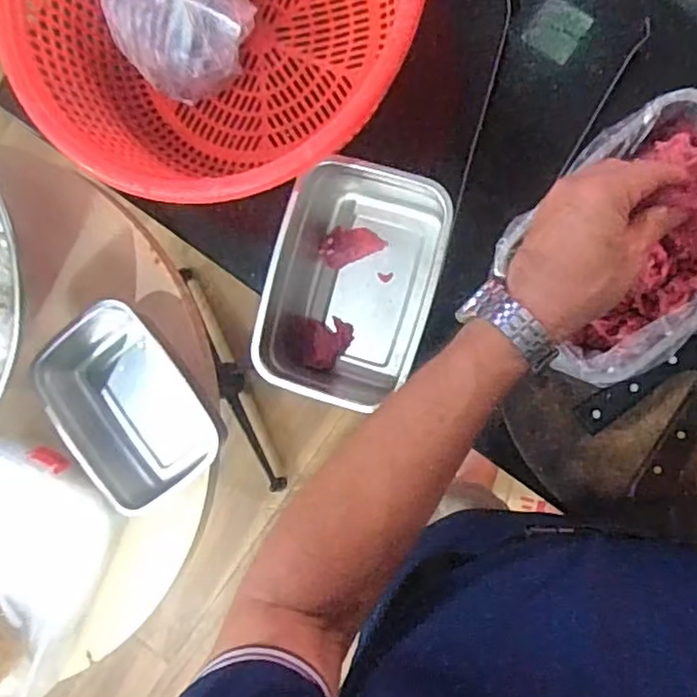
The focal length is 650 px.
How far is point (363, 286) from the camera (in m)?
0.590
